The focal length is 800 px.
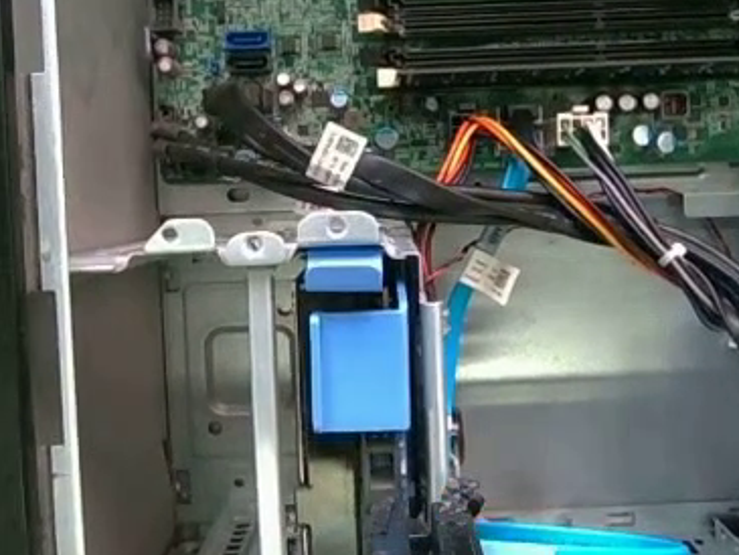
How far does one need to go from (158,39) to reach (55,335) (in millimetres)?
172

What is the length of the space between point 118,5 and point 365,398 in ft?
0.559

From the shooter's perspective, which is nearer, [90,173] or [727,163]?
[90,173]

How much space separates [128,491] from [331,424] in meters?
0.122

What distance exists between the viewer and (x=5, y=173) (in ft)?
0.505

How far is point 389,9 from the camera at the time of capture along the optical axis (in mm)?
289

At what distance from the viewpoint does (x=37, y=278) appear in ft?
0.534

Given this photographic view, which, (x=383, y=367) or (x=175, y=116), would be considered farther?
(x=175, y=116)

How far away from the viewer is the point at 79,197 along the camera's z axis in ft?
0.723

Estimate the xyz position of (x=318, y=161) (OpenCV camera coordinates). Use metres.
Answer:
(-0.015, -0.036, 0.242)

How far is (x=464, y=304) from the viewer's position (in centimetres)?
27.7

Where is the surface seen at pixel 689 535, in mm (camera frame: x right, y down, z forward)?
(128, 103, 327)

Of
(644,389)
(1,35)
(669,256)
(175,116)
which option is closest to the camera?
(1,35)

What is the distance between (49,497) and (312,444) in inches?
2.18

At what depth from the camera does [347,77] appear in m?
0.305

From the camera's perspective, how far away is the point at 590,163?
0.269m

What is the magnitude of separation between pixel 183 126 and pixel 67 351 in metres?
0.158

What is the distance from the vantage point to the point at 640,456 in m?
0.338

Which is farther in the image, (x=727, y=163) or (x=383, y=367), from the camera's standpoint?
(x=727, y=163)

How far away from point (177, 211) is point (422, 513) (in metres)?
0.183

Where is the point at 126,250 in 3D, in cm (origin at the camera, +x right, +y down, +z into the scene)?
(-5.9, -0.7, 19.4)

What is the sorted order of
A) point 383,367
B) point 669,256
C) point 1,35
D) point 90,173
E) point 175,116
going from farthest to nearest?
1. point 175,116
2. point 669,256
3. point 90,173
4. point 383,367
5. point 1,35

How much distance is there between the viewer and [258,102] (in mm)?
295
